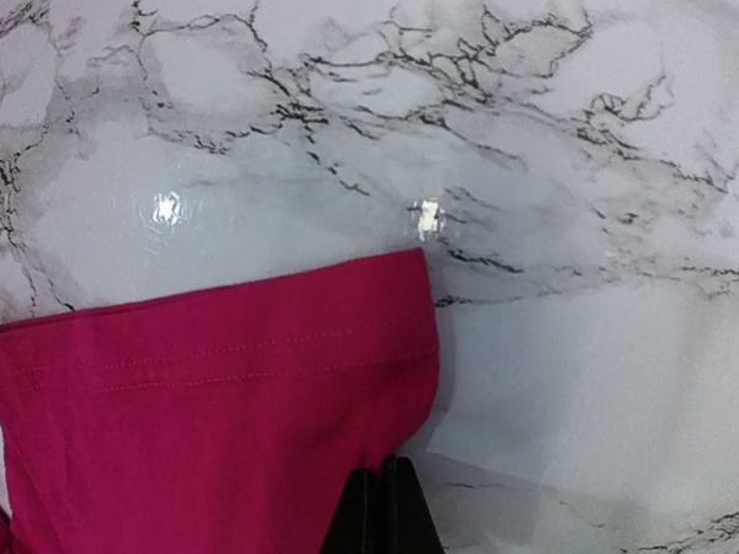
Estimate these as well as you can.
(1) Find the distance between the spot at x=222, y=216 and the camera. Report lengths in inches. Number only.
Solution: 4.1
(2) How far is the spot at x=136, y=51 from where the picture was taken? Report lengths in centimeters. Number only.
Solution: 11.0
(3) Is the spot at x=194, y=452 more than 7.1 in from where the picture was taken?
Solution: no
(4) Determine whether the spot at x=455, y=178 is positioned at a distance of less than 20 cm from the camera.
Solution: yes
